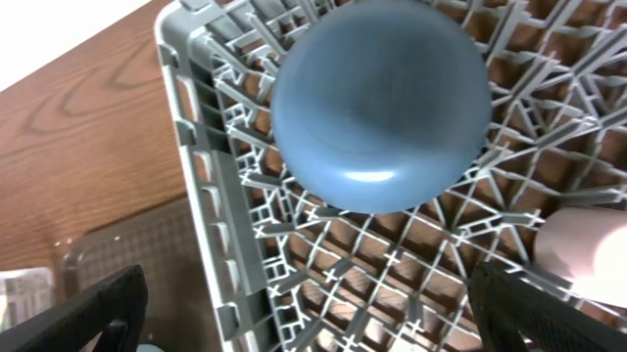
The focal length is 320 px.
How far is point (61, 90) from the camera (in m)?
0.537
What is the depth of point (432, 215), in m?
0.323
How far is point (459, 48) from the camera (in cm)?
24.3
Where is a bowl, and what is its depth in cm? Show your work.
Location: (382, 108)
Edge pixels: (271, 106), (490, 106)
Size in the image = 490 - 271 = 219 px
Real size ≈ 17.9 cm
Depth = focal length × real size / size in the image = 320 × 17.9 / 219 = 26.2 cm
